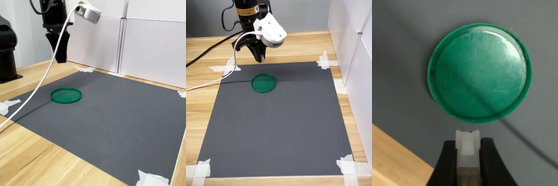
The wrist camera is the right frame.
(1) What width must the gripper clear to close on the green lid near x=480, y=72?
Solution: ~8.6 cm.
